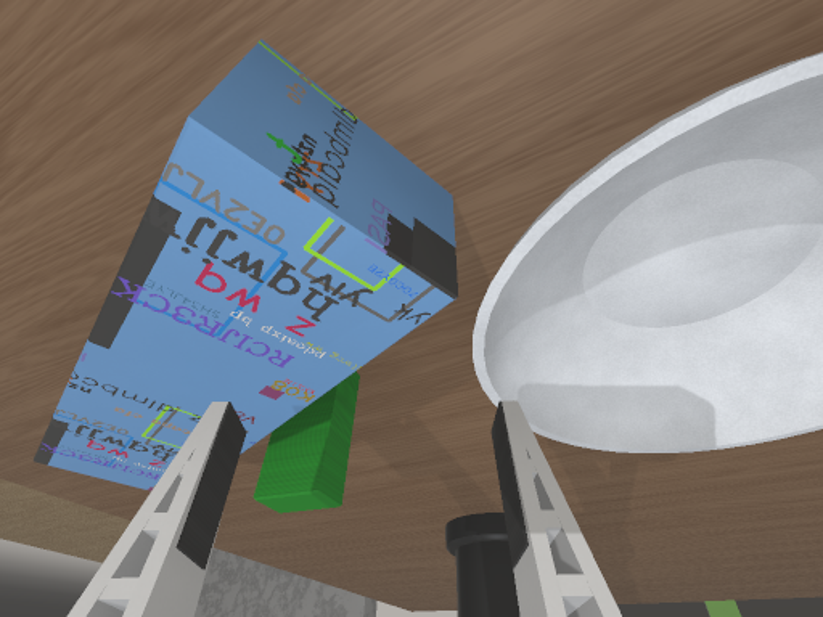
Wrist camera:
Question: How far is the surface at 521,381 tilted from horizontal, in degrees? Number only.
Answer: 49

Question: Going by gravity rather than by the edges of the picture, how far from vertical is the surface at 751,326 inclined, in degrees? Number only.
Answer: 56

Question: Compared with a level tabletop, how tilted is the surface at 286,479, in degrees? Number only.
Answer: 90

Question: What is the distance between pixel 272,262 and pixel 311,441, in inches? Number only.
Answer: 4.1

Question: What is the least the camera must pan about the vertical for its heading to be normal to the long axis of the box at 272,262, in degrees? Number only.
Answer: 49

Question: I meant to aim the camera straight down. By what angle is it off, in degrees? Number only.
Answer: 47

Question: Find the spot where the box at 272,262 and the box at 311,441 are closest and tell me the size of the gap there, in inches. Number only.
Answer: 0.3

